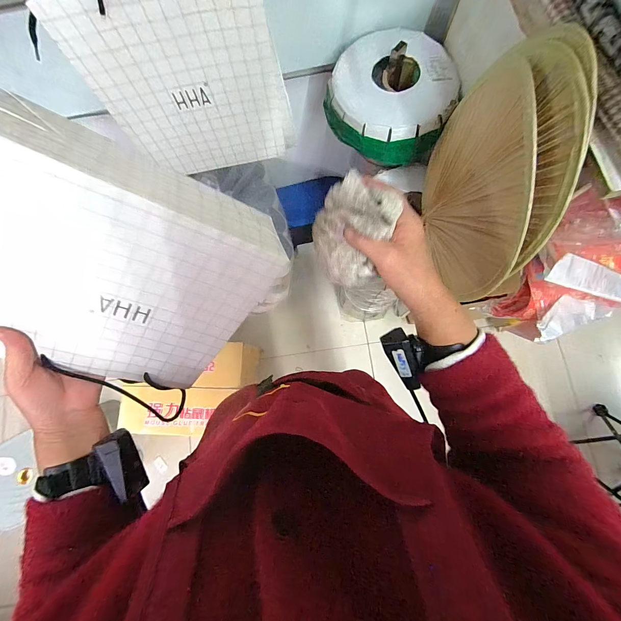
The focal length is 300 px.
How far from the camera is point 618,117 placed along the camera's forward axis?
353mm

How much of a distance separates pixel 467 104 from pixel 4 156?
0.60 m

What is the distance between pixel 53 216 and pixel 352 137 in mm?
564

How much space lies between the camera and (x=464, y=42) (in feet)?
1.88

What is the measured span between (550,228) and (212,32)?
0.46 m

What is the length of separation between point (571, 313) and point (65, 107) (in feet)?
3.56

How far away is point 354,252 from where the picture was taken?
31.3cm

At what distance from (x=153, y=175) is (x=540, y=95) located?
0.44m

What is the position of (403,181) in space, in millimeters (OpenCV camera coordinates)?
(199, -277, 645)

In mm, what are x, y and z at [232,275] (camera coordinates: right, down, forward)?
(-72, -32, 277)

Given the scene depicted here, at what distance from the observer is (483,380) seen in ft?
0.98

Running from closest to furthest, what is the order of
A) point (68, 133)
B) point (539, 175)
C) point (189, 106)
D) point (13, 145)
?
point (13, 145), point (68, 133), point (539, 175), point (189, 106)

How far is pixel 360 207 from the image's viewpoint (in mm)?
299

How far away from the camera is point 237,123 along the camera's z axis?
45.0 centimetres

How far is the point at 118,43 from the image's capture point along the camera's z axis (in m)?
0.33

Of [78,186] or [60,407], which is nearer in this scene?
[78,186]

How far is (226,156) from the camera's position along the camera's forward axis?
502mm

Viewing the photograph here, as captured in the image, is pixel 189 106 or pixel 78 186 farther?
pixel 189 106

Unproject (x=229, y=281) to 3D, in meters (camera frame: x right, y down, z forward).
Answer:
(-0.077, -0.027, 0.283)

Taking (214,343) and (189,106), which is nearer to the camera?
(214,343)

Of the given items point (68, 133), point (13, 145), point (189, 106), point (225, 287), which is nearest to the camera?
point (13, 145)

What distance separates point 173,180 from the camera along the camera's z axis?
10.06 inches

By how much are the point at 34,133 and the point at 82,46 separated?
9.09 inches
